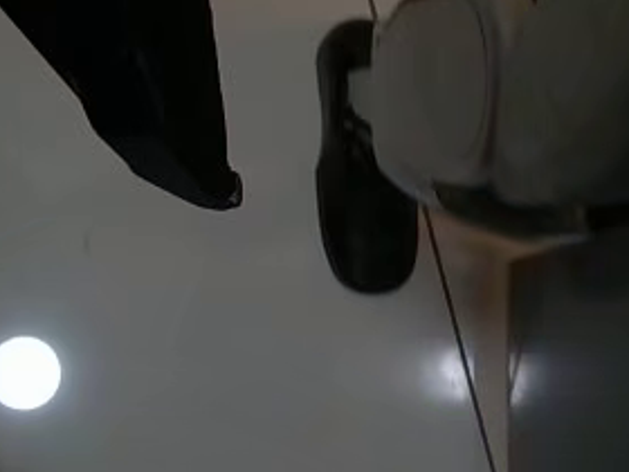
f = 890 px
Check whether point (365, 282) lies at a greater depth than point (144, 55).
yes
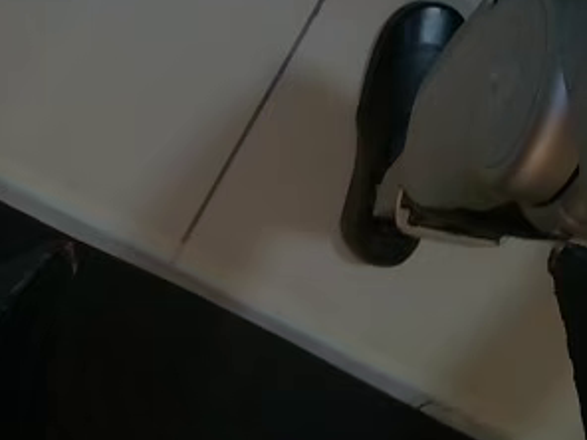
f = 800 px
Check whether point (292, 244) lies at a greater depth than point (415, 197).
yes
